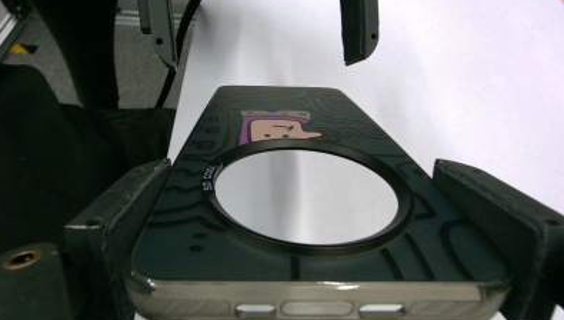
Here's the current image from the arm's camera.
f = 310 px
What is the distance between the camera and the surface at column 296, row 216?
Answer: ~22.7 centimetres
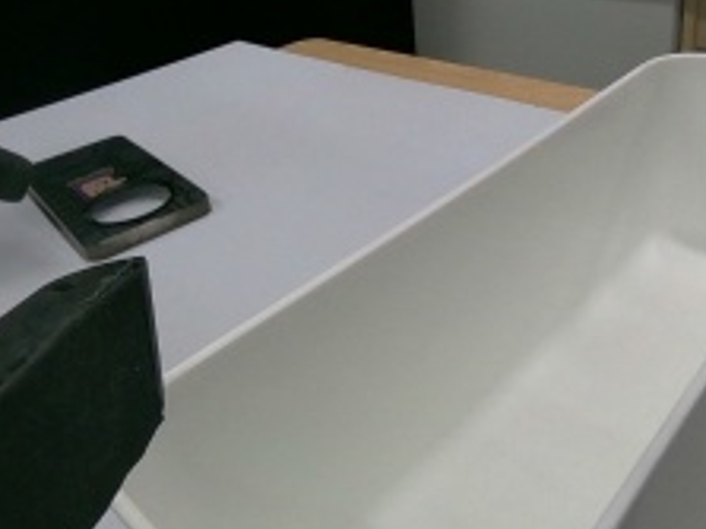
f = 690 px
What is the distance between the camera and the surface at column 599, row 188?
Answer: ~27.4 centimetres
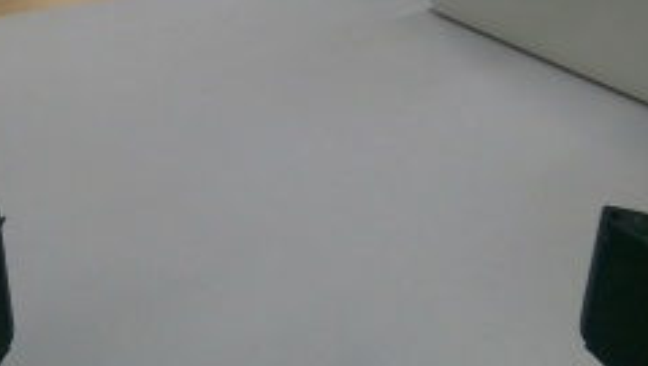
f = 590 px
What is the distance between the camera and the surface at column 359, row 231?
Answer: ~25.6 centimetres
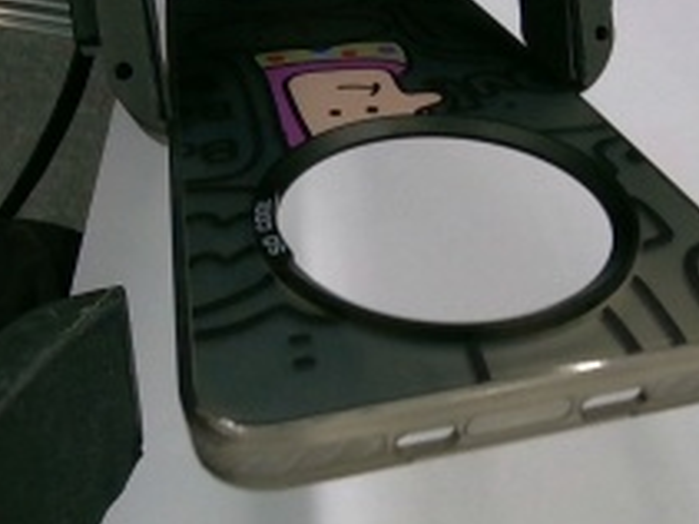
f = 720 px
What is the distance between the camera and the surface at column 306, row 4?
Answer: ~17.5 centimetres
